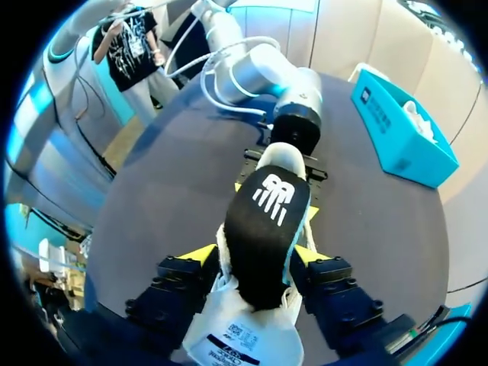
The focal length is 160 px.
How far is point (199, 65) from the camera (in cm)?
163.5
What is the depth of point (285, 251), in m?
0.107
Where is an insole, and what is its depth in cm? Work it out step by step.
Location: (267, 213)
Edge pixels: (224, 227), (293, 245)
Apparent size = sqrt((293 - 224)**2 + (245 - 227)**2) = 71 px
True size ~ 5.4 cm
Depth = focal length * true size / apparent size = 160 * 5.4 / 71 = 12.2 cm
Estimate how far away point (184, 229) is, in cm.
23.5
